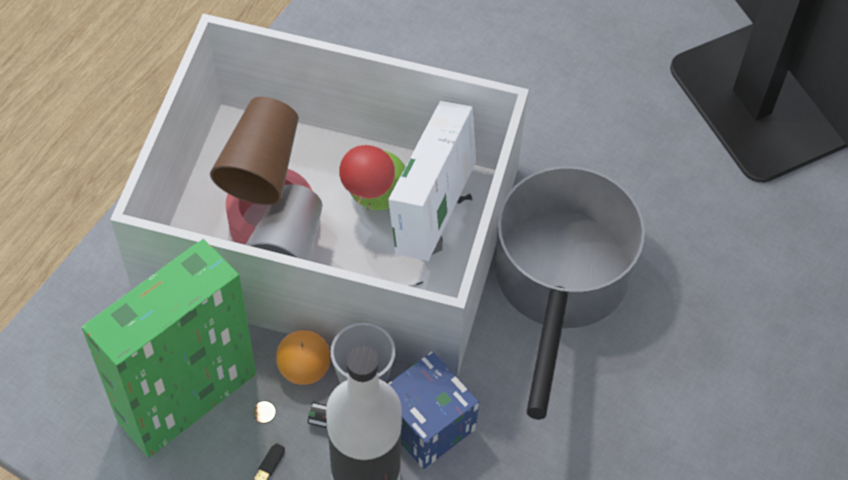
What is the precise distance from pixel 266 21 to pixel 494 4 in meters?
1.181

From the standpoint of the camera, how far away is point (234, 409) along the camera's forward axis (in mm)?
1715

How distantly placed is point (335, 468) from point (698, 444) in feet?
1.385

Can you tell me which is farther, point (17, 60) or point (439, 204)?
point (17, 60)

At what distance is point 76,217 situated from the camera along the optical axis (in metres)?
2.868

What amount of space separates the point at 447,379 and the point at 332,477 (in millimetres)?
165

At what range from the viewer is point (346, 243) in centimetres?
182.7

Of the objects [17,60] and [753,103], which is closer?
[753,103]

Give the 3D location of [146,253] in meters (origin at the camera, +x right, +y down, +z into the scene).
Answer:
(-0.312, 0.015, 1.688)

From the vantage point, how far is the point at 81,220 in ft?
9.398

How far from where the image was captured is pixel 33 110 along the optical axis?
2993mm

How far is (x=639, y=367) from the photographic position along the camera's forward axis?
1.753 metres

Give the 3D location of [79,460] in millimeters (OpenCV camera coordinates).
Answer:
(-386, 247, 1679)

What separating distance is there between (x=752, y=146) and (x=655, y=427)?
0.413m

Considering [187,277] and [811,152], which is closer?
[187,277]

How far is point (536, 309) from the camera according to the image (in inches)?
69.08

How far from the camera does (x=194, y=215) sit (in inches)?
72.55

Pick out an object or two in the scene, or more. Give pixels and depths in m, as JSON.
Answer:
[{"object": "box", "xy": [173, 347], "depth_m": 1.540}, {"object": "plug", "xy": [270, 462], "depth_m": 1.674}]
